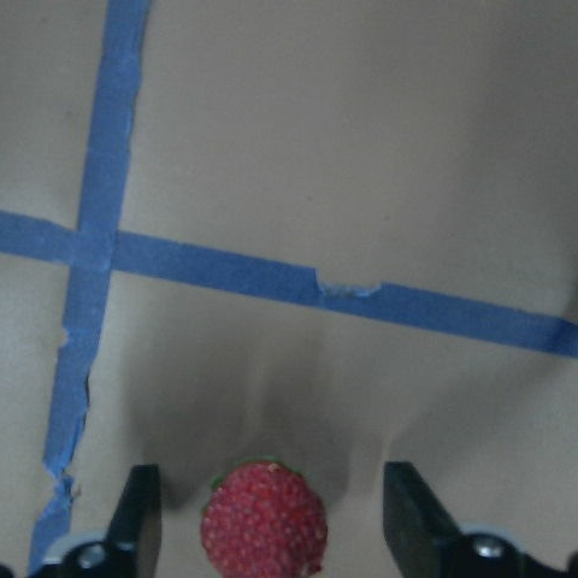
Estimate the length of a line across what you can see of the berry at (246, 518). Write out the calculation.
Physical size ≈ 3.0 cm
Edges: (201, 518), (326, 518)
Size in the image = 326 - 201 = 125 px
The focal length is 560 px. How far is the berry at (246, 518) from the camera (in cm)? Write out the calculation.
Distance from the camera = focal length * physical size / size in the image = 560 * 3.0 / 125 = 13.4 cm
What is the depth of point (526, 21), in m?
0.122
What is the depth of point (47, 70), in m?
0.122
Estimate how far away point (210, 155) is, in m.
0.128
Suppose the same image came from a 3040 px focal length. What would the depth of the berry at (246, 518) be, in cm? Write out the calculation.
Distance from the camera = focal length * physical size / size in the image = 3040 * 3.0 / 125 = 73.0 cm
